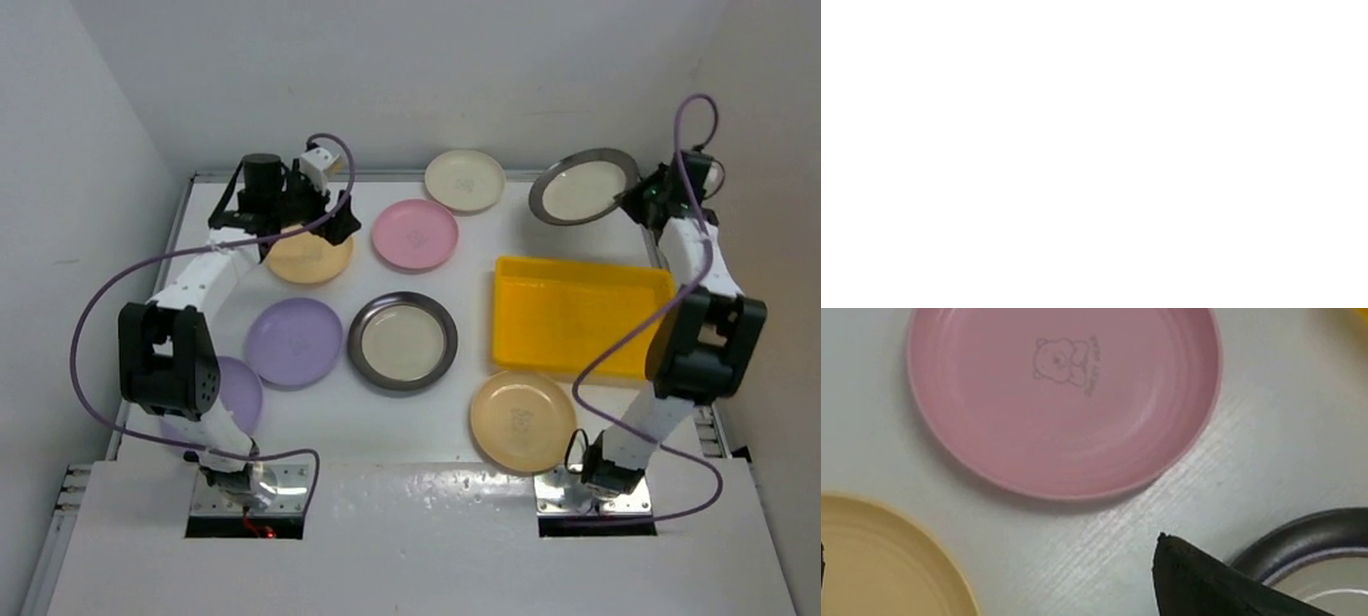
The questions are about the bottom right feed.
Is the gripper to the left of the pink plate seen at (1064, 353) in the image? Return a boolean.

true

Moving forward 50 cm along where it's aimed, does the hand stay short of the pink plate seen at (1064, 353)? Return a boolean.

false

